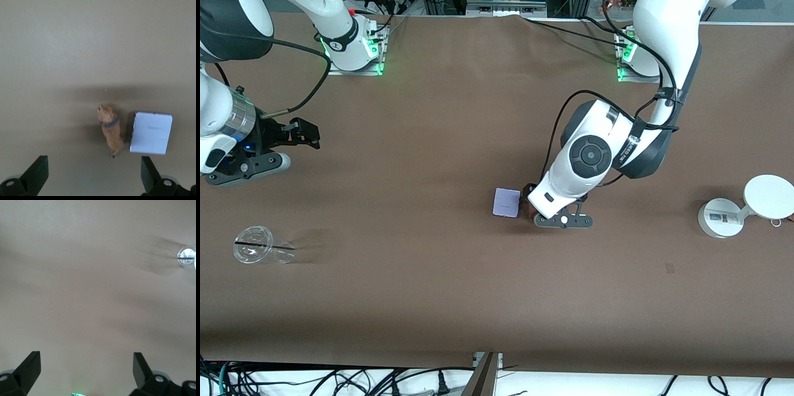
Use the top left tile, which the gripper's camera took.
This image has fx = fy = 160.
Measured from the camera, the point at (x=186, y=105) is 314 millimetres away.
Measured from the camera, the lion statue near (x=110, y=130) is 266 millimetres away.
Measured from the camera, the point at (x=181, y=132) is 326 millimetres away.
